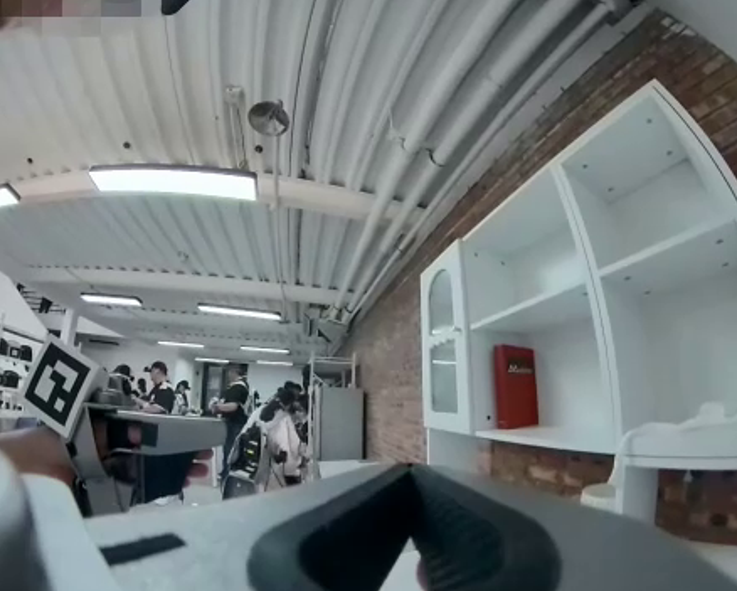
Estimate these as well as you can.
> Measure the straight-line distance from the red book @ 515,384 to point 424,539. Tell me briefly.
Straight line: 716mm.
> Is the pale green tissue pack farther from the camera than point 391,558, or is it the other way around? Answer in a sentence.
The camera can't see the pale green tissue pack from here.
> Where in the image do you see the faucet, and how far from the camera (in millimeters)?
No faucet in view, so I can't say.
